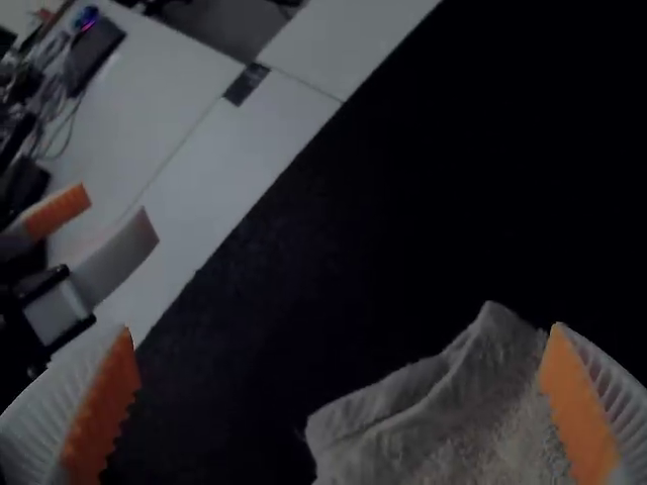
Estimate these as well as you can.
* **farther from camera (the point at (316, 162) vs the point at (81, 301)):** point at (316, 162)
* **more distant of the point at (199, 18) / the point at (445, 425):** point at (199, 18)
* **the point at (63, 388) camera distance (centimeters):** 10
* **the towel seen at (445, 435)-to-point at (115, 452) depth gap (centimeters):** 20
